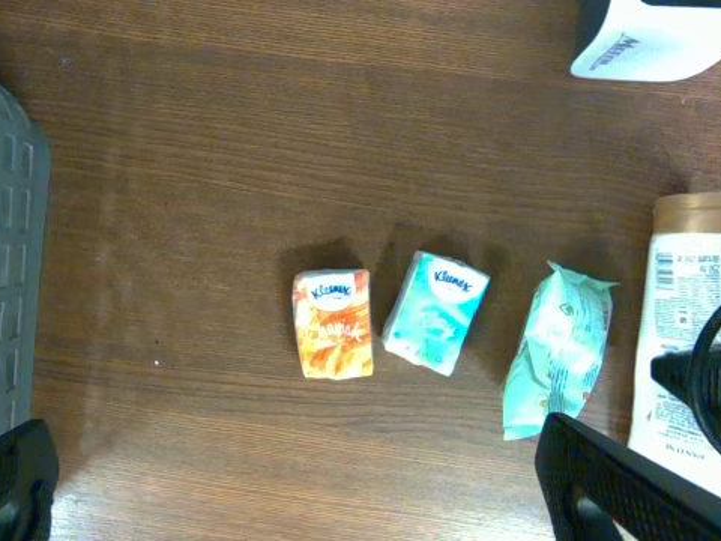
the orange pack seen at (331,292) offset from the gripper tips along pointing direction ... 0.23m
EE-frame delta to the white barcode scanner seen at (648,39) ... 0.22m to the right; 0.07m up; 0.26m forward
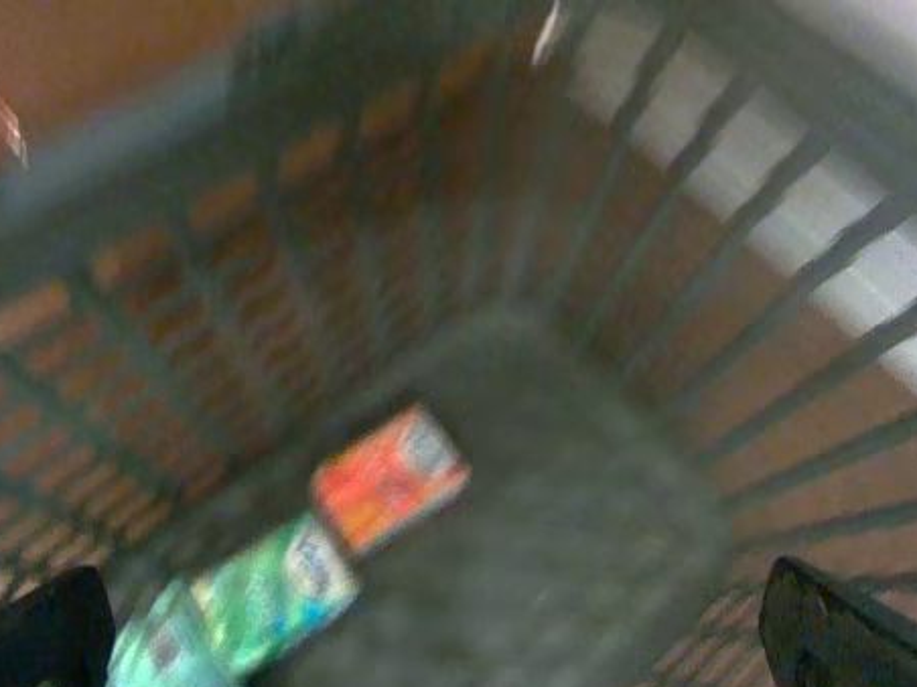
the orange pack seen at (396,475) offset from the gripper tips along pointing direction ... 0.24m
